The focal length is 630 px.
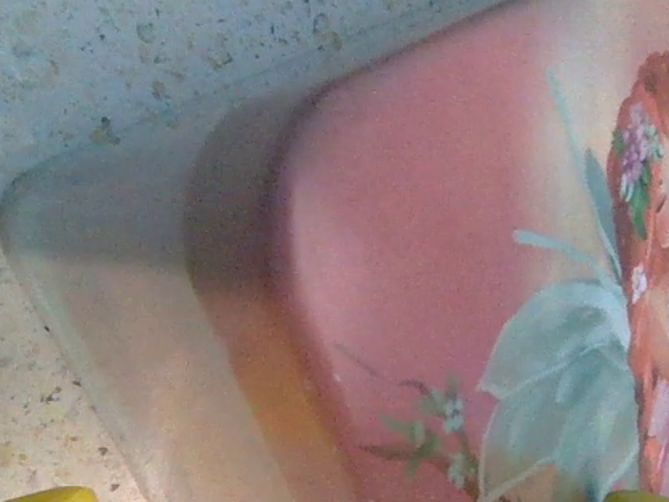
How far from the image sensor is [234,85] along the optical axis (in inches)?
5.65

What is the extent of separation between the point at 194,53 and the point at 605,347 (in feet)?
0.332

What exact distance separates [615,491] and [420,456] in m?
0.041

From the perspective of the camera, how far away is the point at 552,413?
0.078 m

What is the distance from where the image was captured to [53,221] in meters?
0.099

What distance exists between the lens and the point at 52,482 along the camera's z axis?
0.384ft

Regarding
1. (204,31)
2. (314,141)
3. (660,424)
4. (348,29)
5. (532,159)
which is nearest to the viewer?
(314,141)

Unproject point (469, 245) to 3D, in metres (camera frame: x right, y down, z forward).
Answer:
(0.015, -0.001, 0.067)

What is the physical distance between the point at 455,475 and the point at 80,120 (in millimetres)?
96

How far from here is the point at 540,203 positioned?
0.076m

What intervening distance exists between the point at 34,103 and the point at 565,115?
0.299 feet

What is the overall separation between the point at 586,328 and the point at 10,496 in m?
0.104

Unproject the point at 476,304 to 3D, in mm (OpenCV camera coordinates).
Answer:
(15, 6, 68)

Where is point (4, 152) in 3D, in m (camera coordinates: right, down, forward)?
(-0.059, -0.017, 0.111)

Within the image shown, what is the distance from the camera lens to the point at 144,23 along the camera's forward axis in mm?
129

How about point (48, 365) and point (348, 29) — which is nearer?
point (48, 365)

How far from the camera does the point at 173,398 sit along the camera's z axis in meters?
0.084

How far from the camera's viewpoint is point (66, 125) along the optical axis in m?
0.118

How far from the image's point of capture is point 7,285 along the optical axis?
0.112 metres

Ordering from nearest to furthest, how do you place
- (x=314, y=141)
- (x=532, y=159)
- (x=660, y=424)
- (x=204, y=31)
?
(x=314, y=141) < (x=532, y=159) < (x=660, y=424) < (x=204, y=31)

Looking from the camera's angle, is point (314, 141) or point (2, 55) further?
point (2, 55)

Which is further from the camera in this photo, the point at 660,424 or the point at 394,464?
the point at 660,424
